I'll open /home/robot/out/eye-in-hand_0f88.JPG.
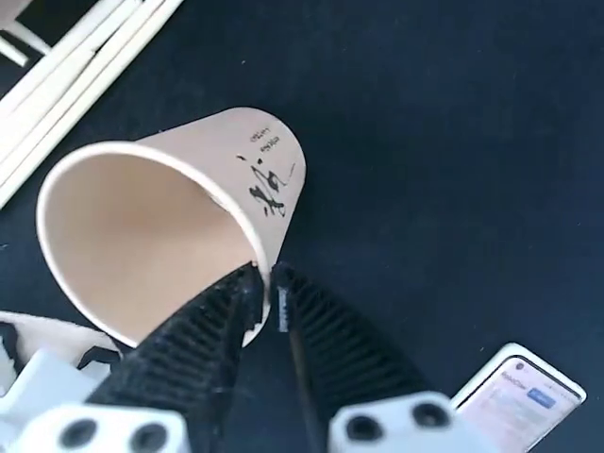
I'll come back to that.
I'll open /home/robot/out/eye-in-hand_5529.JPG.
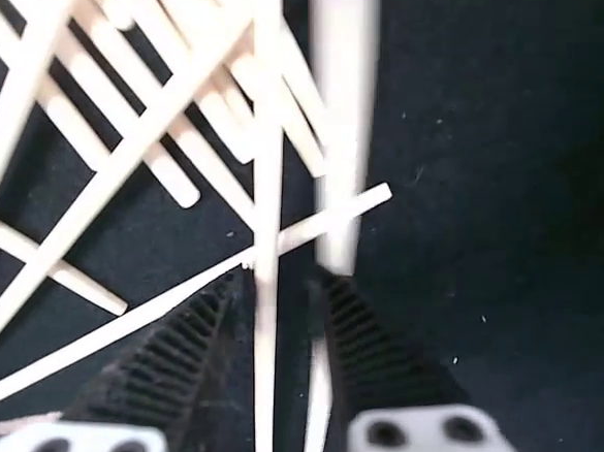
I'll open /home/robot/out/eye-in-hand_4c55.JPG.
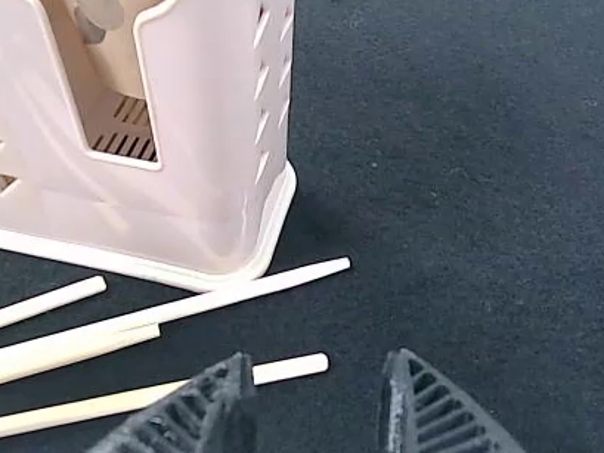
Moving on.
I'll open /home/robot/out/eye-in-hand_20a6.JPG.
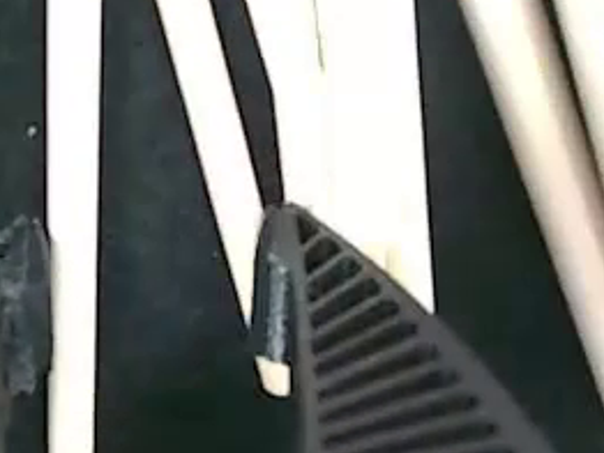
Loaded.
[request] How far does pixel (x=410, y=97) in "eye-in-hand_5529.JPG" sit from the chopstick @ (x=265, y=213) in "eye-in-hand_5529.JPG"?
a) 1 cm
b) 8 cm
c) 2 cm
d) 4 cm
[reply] d) 4 cm
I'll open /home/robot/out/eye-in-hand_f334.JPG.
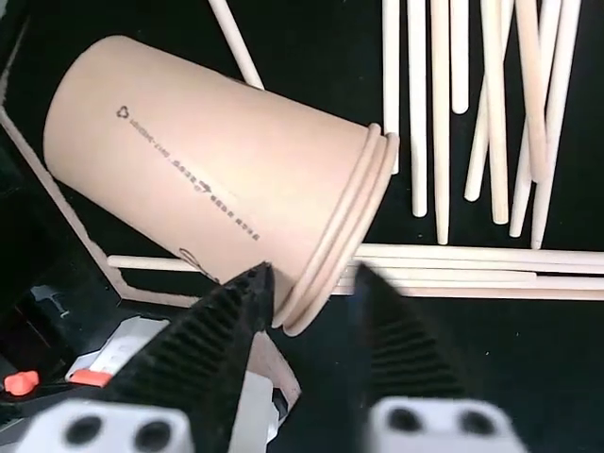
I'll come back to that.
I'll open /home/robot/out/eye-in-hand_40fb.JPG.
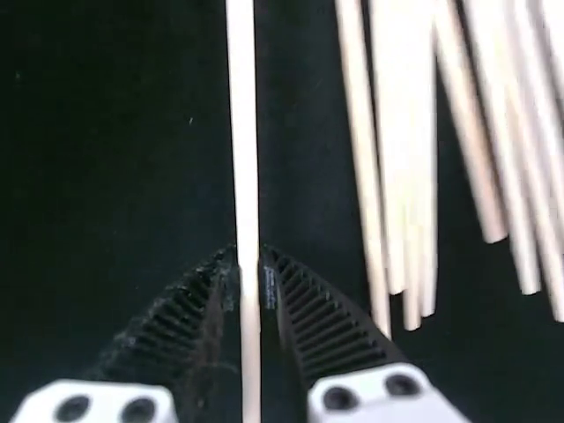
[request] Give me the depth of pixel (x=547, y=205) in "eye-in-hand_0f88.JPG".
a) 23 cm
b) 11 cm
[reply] a) 23 cm
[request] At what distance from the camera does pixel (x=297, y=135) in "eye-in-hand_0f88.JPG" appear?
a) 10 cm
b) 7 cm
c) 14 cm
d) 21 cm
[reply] d) 21 cm
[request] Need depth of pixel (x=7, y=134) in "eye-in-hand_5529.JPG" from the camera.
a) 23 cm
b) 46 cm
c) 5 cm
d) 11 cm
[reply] d) 11 cm
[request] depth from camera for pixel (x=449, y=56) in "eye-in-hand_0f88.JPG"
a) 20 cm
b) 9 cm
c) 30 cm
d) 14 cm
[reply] a) 20 cm
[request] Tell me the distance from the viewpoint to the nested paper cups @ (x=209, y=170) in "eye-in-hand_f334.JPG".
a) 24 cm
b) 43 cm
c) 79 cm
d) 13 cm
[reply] d) 13 cm
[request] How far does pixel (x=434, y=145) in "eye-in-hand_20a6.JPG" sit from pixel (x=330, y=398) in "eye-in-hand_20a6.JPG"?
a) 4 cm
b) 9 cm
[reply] a) 4 cm
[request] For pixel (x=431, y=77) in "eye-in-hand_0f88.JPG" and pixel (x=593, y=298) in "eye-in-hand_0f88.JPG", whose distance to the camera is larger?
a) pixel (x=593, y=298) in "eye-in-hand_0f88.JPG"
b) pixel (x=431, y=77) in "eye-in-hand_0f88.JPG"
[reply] a) pixel (x=593, y=298) in "eye-in-hand_0f88.JPG"
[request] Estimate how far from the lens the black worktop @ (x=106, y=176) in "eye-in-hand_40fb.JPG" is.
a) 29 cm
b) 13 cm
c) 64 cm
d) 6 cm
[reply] b) 13 cm
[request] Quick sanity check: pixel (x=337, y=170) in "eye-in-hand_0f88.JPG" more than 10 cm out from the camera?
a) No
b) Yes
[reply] b) Yes
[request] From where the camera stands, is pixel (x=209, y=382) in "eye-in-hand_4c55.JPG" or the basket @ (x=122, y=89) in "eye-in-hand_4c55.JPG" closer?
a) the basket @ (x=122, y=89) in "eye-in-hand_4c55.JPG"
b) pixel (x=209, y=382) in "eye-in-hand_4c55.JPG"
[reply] b) pixel (x=209, y=382) in "eye-in-hand_4c55.JPG"
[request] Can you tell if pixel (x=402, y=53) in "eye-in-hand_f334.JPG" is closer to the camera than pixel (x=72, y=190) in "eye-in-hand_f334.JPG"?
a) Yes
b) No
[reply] a) Yes
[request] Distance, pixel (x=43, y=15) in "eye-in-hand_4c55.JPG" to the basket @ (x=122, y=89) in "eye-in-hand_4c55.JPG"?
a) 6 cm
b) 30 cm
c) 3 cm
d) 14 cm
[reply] c) 3 cm
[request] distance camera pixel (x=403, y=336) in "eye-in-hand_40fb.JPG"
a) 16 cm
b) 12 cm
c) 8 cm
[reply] a) 16 cm
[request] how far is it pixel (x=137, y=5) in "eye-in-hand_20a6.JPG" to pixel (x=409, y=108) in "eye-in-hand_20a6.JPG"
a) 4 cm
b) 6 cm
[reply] a) 4 cm
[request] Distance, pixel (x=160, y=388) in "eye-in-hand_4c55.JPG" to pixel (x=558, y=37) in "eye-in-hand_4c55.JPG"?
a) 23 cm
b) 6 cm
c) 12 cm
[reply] a) 23 cm
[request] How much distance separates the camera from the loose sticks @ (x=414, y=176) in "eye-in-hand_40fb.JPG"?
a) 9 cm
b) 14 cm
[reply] b) 14 cm
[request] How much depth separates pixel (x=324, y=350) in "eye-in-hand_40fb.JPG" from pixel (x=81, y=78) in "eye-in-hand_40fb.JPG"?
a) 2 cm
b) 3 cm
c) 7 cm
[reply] b) 3 cm
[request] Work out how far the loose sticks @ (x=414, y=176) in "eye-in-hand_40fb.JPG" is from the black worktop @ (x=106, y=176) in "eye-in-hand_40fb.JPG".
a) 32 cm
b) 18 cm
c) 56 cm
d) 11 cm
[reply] d) 11 cm
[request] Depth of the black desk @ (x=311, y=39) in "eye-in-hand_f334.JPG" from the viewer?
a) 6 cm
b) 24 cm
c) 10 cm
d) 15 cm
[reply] d) 15 cm
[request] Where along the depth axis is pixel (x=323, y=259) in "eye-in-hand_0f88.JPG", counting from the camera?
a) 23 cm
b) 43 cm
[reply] a) 23 cm
